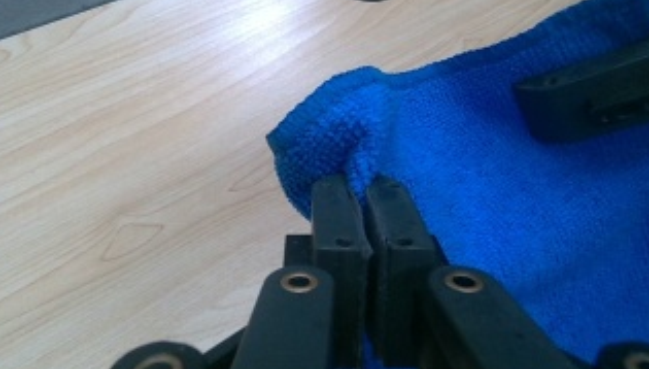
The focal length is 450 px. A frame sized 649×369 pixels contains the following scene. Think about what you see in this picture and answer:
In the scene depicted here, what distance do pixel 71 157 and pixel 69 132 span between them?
19mm

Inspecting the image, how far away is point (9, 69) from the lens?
0.269m

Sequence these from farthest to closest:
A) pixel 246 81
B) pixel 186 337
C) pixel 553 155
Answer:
1. pixel 246 81
2. pixel 186 337
3. pixel 553 155

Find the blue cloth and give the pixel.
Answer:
[592,207]

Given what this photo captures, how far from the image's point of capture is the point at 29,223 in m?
0.211

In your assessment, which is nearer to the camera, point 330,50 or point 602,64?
point 602,64

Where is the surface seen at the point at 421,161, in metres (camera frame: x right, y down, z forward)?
(0.027, -0.006, 0.129)

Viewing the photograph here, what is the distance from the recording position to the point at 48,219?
0.213 meters

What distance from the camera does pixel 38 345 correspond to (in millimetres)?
180

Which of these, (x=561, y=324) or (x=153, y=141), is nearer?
(x=561, y=324)

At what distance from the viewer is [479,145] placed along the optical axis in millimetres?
144

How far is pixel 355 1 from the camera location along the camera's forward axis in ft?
1.121

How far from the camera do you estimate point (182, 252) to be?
21.0 centimetres

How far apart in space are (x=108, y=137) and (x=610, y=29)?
23.4 cm

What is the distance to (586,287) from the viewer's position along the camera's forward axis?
0.509 feet

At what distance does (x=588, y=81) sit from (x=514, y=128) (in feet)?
0.082

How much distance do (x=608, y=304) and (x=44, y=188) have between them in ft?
0.833

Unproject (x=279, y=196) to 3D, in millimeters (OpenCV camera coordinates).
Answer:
(-24, 6, 233)
